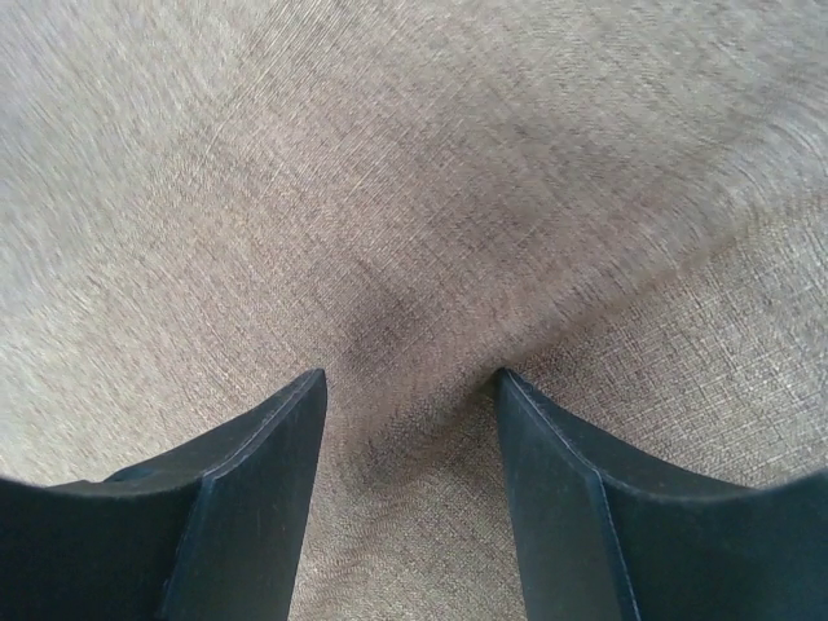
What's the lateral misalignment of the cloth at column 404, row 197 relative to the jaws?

Estimate: 0.002 m left.

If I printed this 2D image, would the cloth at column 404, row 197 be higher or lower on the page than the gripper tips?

The cloth at column 404, row 197 is higher in the 2D image.

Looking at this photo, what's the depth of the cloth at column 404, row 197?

The depth is 0.156 m.

